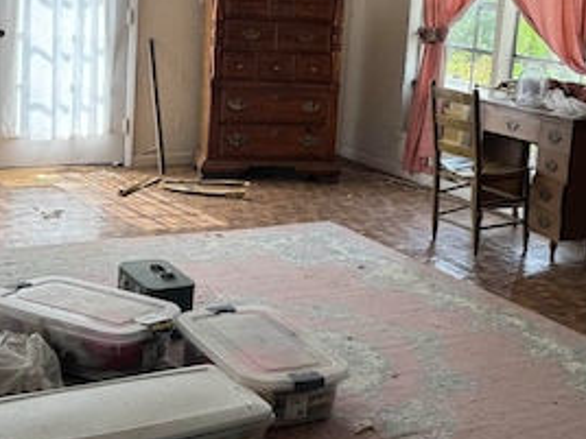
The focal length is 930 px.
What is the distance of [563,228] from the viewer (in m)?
4.62

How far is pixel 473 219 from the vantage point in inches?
191

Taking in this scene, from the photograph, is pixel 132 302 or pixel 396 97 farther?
pixel 396 97

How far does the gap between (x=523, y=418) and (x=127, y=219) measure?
268 cm

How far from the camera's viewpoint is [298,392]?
8.97ft

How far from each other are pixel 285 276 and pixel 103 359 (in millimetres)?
1401

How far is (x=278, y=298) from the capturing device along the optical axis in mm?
3902

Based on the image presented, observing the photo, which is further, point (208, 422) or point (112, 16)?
point (112, 16)

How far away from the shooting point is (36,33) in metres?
5.87

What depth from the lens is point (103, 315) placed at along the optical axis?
296 centimetres

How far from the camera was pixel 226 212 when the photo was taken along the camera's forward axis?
5.30 m

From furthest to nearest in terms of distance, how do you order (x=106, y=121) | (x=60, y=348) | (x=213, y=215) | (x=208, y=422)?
(x=106, y=121) > (x=213, y=215) > (x=60, y=348) > (x=208, y=422)

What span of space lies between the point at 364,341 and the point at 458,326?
44 centimetres

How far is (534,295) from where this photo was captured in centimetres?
422

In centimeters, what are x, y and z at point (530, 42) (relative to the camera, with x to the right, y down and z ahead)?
(143, -107, 552)

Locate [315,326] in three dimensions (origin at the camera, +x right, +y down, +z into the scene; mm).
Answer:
(91, 404, 3642)

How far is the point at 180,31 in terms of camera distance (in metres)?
6.31

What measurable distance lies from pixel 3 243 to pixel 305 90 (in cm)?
244

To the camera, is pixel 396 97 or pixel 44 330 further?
pixel 396 97

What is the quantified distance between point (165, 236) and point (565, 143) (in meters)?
2.03

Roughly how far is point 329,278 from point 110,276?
3.10 ft

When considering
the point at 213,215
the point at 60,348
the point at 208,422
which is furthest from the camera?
the point at 213,215

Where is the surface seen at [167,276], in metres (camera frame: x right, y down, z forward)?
(-0.44, 0.19, 3.34)
